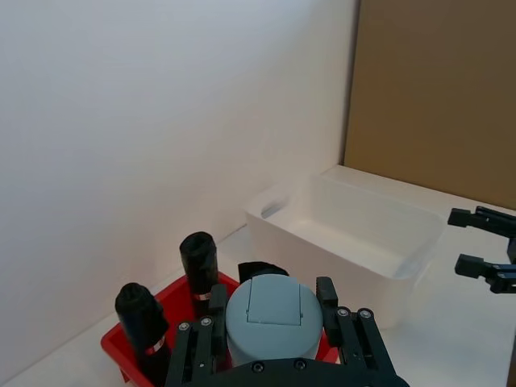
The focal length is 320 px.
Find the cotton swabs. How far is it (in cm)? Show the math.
Pixel: (272, 318)
Opposite edges: (225, 322), (321, 313)
Span in the image = √((321 − 225)² + (322 − 313)²) = 96 px
Real span ≈ 4.8 cm
Depth = focal length × real span / span in the image = 320 × 4.8 / 96 = 16.0 cm
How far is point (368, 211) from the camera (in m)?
0.596
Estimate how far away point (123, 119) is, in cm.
43.2
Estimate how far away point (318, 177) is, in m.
0.645
